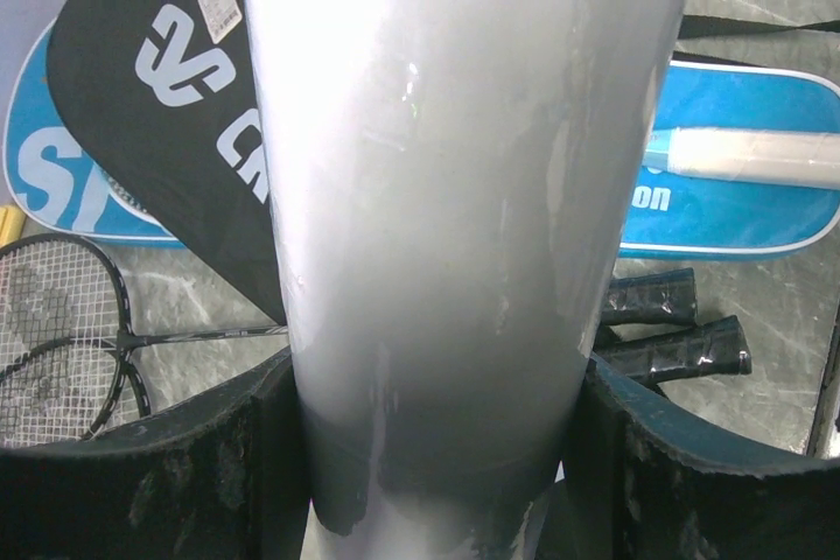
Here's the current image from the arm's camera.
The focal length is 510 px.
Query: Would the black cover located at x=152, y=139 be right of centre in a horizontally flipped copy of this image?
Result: Yes
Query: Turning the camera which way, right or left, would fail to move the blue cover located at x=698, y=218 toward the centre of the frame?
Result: Left
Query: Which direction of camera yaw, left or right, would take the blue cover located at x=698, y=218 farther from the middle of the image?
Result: Left
